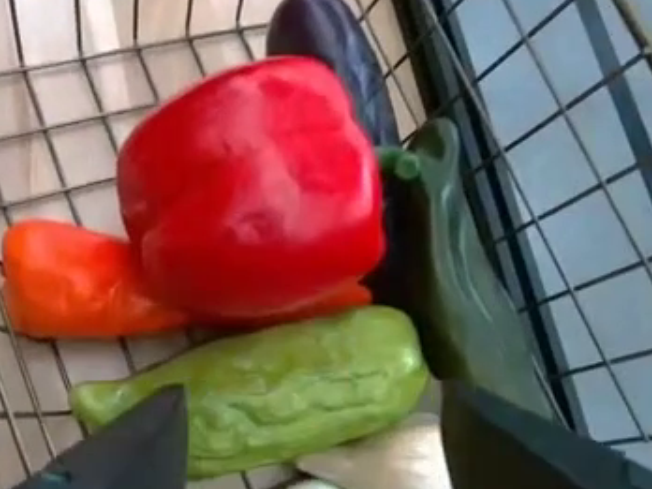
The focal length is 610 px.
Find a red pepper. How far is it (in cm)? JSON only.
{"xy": [251, 182], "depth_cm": 17.4}
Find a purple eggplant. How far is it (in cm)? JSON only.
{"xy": [336, 51], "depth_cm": 23.0}
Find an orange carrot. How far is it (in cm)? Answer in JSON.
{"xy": [74, 283], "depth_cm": 20.8}
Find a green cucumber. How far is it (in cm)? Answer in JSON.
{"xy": [251, 392], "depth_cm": 20.6}
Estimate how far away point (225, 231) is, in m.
0.17
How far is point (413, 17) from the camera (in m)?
0.33
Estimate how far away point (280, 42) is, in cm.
24.2
